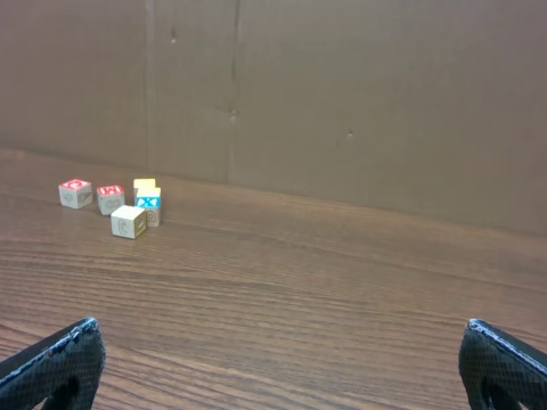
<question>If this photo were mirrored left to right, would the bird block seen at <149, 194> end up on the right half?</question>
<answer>Yes.</answer>
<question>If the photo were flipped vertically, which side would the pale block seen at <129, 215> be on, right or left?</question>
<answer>Left.</answer>
